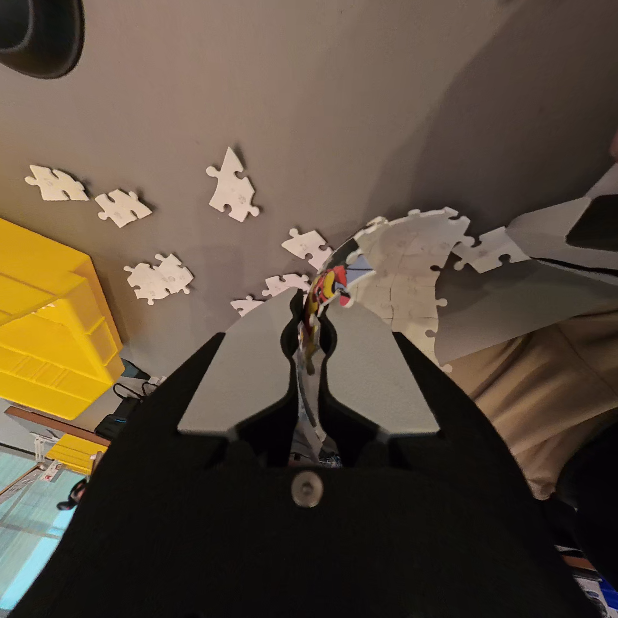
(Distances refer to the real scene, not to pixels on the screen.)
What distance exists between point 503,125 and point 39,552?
17.329ft

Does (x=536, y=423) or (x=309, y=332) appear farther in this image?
(x=536, y=423)

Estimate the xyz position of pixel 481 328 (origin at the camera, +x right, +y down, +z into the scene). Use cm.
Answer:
(13.1, 1.5, 19.7)

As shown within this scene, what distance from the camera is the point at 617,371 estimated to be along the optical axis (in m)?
0.218

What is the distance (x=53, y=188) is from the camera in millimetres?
186

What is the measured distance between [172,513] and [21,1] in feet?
0.638

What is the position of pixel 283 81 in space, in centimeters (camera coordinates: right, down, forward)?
(-1.1, -10.1, 11.6)

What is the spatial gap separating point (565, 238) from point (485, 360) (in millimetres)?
266

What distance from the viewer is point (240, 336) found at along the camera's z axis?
9.2 centimetres

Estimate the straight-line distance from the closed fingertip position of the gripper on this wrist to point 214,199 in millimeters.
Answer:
86

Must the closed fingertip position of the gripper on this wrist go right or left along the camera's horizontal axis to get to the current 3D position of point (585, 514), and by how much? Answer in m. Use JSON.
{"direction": "right", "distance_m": 0.265}

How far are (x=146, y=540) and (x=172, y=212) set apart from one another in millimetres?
188

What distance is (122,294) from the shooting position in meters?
0.274

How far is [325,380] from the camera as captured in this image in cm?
7.5

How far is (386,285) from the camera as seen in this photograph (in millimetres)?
171

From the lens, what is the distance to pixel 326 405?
2.80 inches

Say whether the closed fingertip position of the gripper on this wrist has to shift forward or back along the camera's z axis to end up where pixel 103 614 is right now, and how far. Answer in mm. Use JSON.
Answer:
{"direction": "back", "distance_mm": 107}

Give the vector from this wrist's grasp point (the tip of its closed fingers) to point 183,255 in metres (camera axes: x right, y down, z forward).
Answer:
(-0.102, -0.033, 0.068)

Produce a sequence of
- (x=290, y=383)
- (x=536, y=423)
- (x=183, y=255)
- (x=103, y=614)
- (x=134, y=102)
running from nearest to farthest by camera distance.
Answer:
(x=103, y=614) < (x=290, y=383) < (x=134, y=102) < (x=183, y=255) < (x=536, y=423)

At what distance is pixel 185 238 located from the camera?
0.647ft

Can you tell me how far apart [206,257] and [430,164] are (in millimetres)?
165

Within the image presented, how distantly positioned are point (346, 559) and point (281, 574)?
0.034 ft

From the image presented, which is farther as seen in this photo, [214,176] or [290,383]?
[214,176]

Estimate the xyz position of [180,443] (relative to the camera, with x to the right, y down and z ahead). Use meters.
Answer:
(-0.030, 0.031, 0.060)

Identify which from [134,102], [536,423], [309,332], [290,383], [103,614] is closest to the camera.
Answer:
[103,614]

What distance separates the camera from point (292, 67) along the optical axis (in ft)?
0.366

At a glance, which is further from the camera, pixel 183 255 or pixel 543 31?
pixel 183 255
